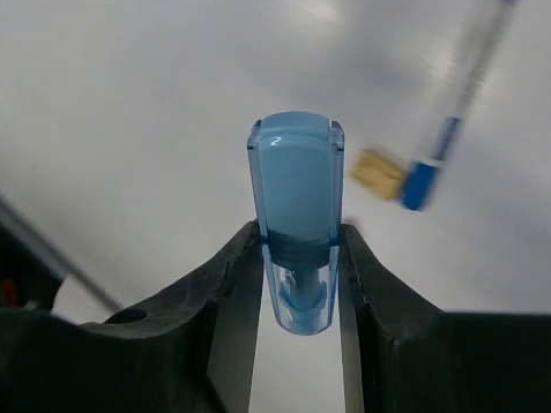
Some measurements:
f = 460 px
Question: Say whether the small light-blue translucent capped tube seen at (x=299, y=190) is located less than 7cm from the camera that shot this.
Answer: no

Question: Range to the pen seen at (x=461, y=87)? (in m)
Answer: about 0.262m

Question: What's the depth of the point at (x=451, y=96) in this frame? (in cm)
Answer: about 26.7cm

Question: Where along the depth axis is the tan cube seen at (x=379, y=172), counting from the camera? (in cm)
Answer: about 28.8cm

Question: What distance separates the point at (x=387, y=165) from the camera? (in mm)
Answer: about 287mm

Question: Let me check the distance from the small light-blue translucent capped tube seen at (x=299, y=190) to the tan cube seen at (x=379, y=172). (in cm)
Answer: about 17.3cm

